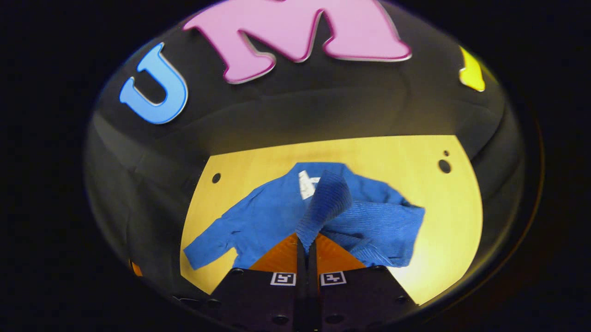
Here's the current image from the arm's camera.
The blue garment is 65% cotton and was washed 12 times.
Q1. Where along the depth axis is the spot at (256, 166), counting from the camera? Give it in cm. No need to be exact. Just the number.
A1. 54

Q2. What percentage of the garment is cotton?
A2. The garment is 65% cotton.

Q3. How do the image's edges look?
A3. The edges are very dark, with the scene showing inside a rounded wide-angle view.

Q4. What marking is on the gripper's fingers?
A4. Black and white square tags

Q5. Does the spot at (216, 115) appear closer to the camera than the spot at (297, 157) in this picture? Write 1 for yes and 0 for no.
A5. 1

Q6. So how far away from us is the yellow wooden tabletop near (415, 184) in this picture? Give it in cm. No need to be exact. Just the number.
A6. 31

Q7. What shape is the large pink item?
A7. It is shaped like a letter M.

